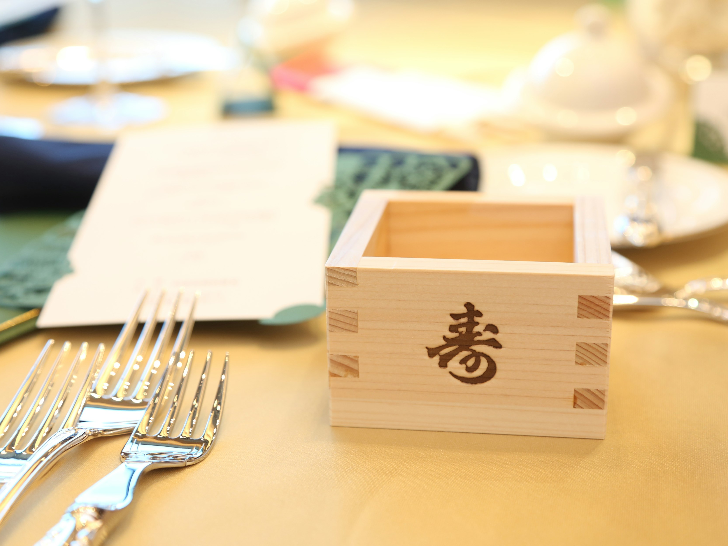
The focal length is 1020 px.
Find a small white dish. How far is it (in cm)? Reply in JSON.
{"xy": [606, 178], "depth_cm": 48.9}
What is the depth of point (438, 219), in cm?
35.6
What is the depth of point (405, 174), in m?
0.445
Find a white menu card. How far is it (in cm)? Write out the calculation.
Location: (205, 223)
Edge pixels: (50, 291), (333, 175)
Size in the image = √((333 - 50)² + (291 - 175)²) = 306 px
Physical size ≈ 12.5 cm
Distance = focal length × physical size / size in the image = 1020 × 12.5 / 306 = 41.7 cm
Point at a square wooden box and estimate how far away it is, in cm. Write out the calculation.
Location: (469, 315)
Edge pixels: (328, 310), (608, 317)
Size in the image = √((608 - 328)² + (317 - 310)²) = 280 px
Physical size ≈ 8.7 cm
Distance = focal length × physical size / size in the image = 1020 × 8.7 / 280 = 31.7 cm
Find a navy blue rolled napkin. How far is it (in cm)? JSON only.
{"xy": [84, 166], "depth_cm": 45.9}
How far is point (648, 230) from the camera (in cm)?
41.6
